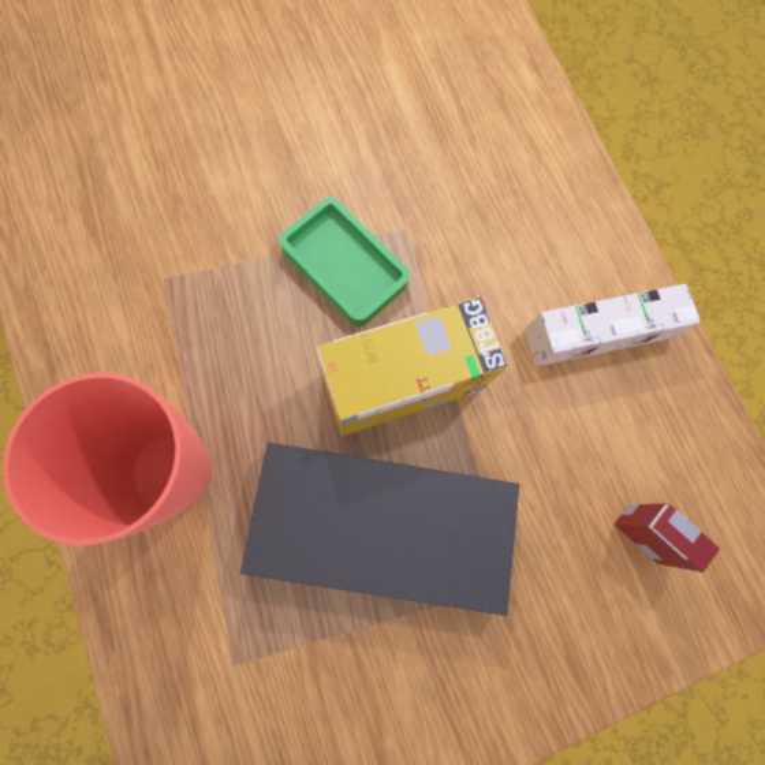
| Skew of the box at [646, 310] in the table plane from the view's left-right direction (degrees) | 13 |
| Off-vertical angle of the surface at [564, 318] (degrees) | 90 |
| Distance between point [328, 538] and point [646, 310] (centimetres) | 32.6 |
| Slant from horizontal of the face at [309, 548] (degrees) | 0 |
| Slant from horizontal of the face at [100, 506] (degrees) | 82 |
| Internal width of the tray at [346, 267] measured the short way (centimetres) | 5.6 |
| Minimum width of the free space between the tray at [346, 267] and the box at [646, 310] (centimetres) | 11.6 |
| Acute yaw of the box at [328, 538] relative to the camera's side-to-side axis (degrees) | 9 |
